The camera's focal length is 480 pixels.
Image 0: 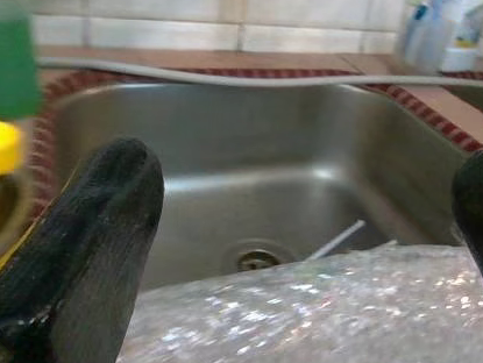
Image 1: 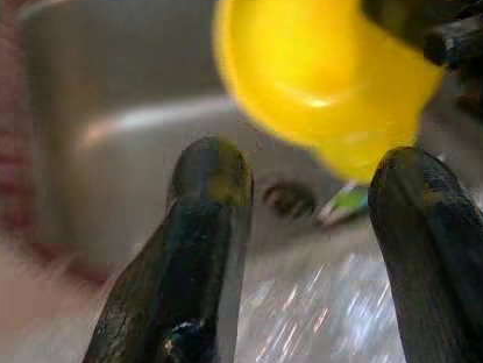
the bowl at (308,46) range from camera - 23.7 centimeters
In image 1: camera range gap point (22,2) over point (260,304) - 20.4 centimeters
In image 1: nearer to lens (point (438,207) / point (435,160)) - point (438,207)
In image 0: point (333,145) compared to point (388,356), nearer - point (388,356)
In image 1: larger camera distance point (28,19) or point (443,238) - point (28,19)
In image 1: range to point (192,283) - 6.3 centimeters
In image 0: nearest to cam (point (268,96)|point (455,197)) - point (455,197)
